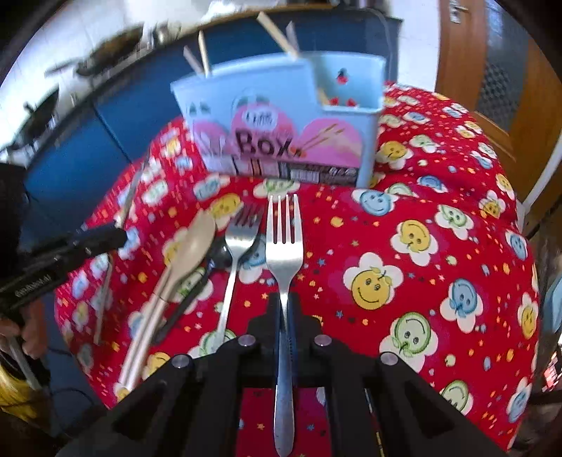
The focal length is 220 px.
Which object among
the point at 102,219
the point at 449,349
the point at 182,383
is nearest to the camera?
the point at 182,383

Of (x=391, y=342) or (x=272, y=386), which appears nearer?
(x=272, y=386)

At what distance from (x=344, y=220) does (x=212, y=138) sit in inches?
5.70

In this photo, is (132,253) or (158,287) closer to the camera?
(158,287)

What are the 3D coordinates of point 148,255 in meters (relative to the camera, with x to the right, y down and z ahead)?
(-0.132, 0.011, 0.185)

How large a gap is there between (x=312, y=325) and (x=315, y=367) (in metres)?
0.02

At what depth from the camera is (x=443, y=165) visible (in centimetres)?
17.2

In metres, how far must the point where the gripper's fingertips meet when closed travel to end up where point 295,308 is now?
0.03

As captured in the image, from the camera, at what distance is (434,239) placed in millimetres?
136

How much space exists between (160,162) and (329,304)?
12.55 inches

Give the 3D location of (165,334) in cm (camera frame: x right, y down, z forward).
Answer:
(-8.7, 6.7, 13.5)

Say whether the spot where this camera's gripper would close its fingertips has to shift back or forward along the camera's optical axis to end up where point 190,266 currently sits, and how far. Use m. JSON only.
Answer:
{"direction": "forward", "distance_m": 0.029}

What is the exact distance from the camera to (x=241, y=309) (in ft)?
0.46

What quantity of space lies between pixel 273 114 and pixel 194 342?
0.18m

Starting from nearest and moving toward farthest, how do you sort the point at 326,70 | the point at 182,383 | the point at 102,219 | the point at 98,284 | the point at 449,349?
the point at 182,383, the point at 449,349, the point at 326,70, the point at 98,284, the point at 102,219

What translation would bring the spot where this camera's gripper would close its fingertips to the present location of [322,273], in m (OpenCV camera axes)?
(0.026, -0.017, 0.012)

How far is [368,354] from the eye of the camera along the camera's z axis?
109 mm

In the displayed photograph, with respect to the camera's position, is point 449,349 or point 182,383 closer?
point 182,383

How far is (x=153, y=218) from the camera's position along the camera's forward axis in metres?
0.21

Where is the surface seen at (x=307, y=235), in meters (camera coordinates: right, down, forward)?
(0.019, -0.007, 0.158)

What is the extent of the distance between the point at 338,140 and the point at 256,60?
0.408 feet

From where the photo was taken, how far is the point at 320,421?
92mm

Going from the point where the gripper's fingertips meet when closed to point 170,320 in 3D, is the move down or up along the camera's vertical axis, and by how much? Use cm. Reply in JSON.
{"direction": "down", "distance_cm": 2.1}

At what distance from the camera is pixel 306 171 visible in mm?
183

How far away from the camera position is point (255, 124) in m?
0.16

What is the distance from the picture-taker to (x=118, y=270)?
7.23 inches

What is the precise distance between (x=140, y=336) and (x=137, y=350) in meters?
0.01
